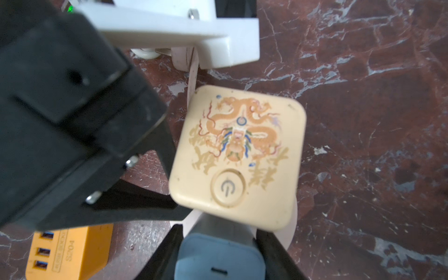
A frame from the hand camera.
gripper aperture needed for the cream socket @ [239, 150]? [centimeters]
5.8
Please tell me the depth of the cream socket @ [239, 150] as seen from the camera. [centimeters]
7.5
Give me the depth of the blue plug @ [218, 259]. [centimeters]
7.4
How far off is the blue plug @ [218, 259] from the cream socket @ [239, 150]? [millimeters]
49
